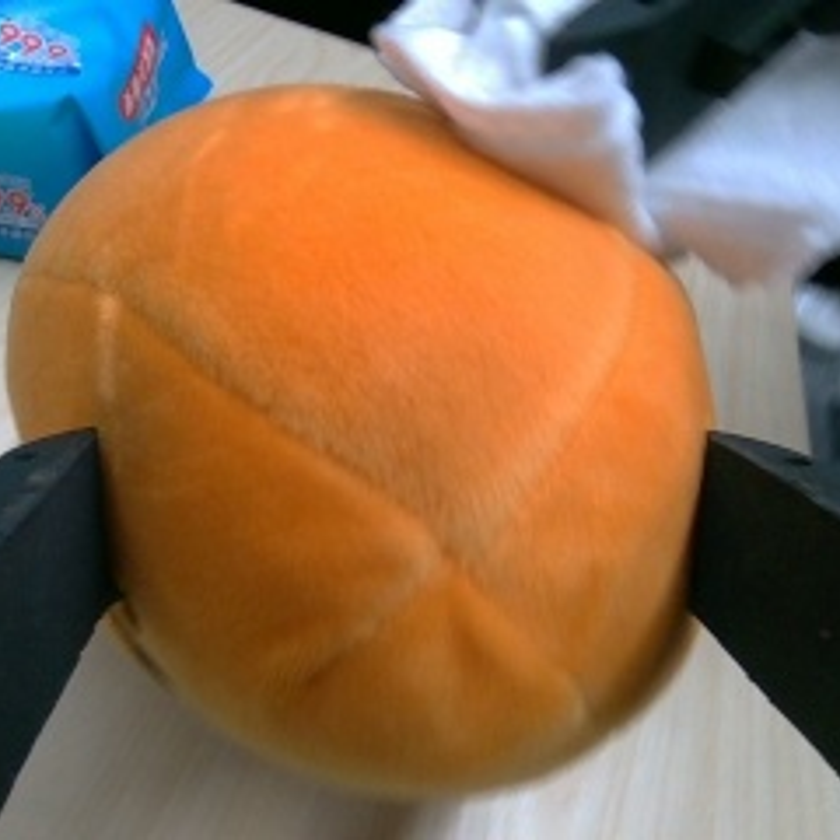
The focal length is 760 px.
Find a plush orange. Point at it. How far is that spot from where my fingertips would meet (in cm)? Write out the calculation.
Where the fingertips would meet: pixel (393, 470), depth ≈ 11.4 cm
Plush orange: pixel (369, 351), depth ≈ 8.3 cm
Ahead = object depth − fingertip depth = 8.3 − 11.4 = -3.1 cm
Right of the fingertips ≈ -0.5 cm
Down from the fingertips ≈ -1.5 cm
Distance = √(ahead² + right² + down²) = √((-3.1)² + (-0.5)² + (-1.5)²) = 3.5 cm
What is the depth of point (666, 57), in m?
0.090
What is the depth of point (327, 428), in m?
0.075
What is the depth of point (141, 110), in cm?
25.3
